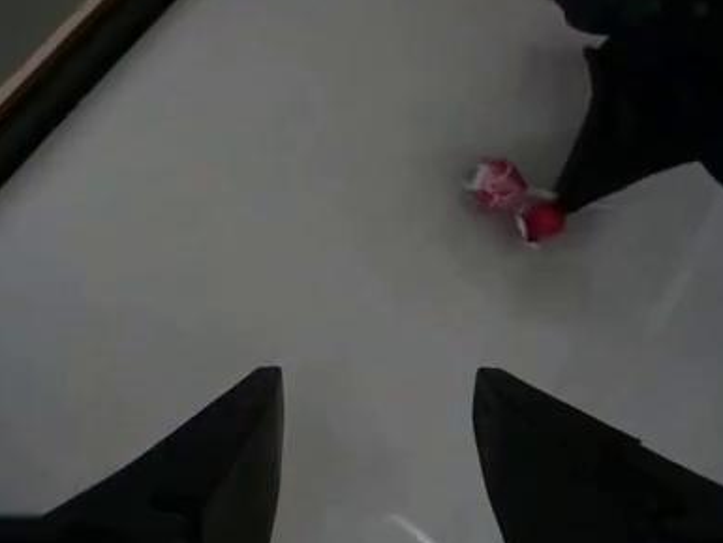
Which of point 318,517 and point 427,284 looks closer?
point 318,517

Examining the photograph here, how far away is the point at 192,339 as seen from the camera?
0.305 m

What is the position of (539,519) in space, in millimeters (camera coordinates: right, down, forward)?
(24, 33, 81)

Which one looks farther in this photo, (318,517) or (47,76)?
(47,76)

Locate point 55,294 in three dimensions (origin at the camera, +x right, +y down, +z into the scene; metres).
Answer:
(-0.158, 0.011, 0.304)

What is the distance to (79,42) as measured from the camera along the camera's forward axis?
33.2 cm

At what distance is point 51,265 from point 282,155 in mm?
136

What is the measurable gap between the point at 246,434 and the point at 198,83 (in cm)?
30.9

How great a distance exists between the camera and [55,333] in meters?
0.298

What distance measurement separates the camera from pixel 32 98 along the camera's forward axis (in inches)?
12.62

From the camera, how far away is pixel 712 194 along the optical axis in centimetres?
36.1

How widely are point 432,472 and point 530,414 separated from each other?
0.751 feet

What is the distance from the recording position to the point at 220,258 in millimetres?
319

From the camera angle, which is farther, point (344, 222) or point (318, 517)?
point (344, 222)

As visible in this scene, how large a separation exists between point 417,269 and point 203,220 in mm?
118

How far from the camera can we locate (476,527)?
296mm

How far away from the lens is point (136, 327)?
0.304 m

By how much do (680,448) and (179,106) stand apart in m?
0.326

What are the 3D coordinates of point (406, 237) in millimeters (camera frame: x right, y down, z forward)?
(24, -18, 334)

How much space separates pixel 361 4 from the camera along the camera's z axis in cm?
37.1
